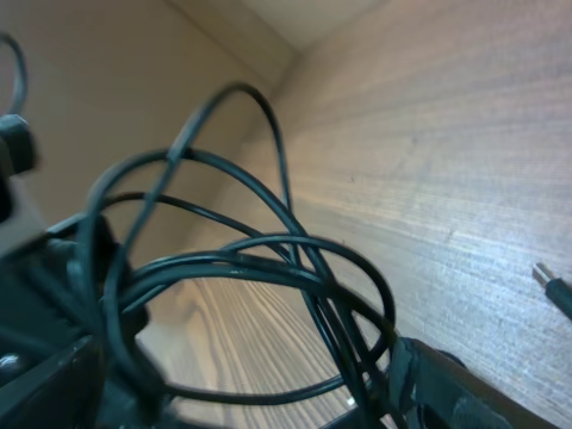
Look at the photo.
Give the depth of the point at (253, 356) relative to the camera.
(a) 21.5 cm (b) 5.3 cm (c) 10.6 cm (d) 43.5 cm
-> d
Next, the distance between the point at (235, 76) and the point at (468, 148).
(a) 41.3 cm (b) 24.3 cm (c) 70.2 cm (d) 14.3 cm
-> c
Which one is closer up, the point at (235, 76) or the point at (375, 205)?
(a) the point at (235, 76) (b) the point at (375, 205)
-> b
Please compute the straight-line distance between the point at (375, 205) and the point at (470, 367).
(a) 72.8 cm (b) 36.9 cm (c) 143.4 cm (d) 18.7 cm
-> d
